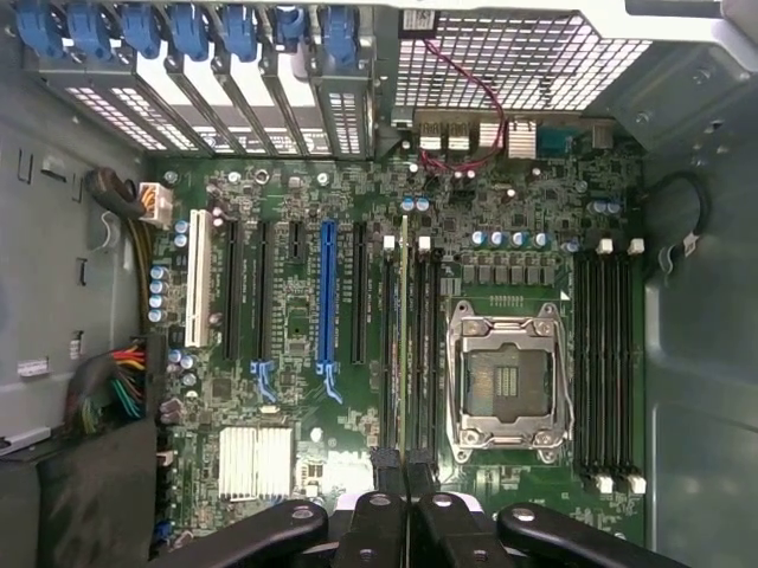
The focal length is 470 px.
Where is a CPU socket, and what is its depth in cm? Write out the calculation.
Pixel: (506, 393)
Edges: (508, 448), (510, 317)
Apparent span = sqrt((510 - 508)**2 + (448 - 317)**2) = 131 px
Real span ~ 8.3 cm
Distance = focal length * real span / apparent span = 470 * 8.3 / 131 = 29.8 cm
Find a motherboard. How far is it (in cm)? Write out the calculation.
Pixel: (348, 308)
Edges: (171, 351), (642, 344)
Apparent span = sqrt((642 - 171)**2 + (351 - 344)**2) = 471 px
Real span ~ 30.3 cm
Distance = focal length * real span / apparent span = 470 * 30.3 / 471 = 30.2 cm
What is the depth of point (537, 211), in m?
0.31
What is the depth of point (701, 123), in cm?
22.2
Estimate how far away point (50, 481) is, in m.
0.19
